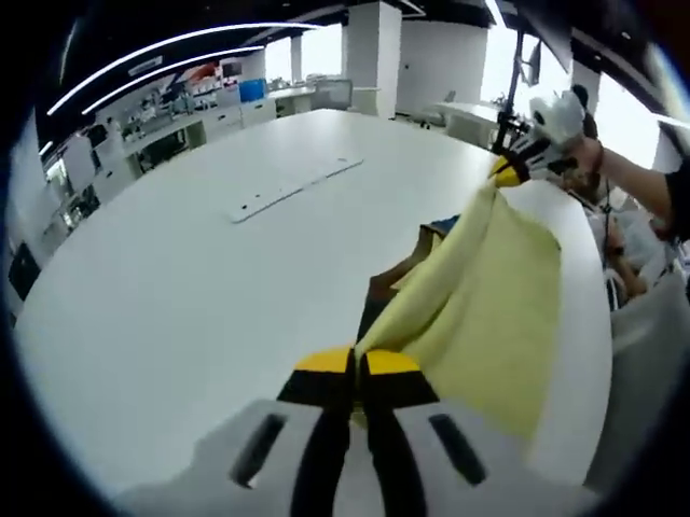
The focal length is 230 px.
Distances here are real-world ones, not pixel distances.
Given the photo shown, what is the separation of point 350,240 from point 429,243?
9.6 cm

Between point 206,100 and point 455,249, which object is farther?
point 206,100

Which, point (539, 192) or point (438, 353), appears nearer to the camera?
point (438, 353)

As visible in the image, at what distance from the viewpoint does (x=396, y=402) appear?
0.222 feet

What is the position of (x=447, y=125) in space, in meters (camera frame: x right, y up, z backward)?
(1.018, 1.398, -2.040)

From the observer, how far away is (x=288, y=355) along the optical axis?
171 mm

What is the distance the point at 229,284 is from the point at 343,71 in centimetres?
580.6

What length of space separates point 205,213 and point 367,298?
29.9 centimetres

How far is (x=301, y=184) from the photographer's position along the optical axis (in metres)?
0.375

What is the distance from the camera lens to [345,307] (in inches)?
8.19

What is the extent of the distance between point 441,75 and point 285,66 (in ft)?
14.044

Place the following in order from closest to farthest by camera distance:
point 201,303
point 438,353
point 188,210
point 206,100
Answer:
point 438,353 < point 201,303 < point 188,210 < point 206,100

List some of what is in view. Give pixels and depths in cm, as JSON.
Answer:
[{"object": "thin white strip", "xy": [292, 189], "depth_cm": 36.3}, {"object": "pale yellow garment", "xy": [484, 302], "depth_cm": 17.9}, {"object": "white table", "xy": [217, 269], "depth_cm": 23.4}]

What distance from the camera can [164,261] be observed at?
239mm

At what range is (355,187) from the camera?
14.55 inches

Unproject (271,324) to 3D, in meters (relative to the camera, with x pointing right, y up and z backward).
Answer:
(-0.076, -0.064, -0.191)

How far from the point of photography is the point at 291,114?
274.5 cm

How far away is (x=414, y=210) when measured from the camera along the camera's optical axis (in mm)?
326
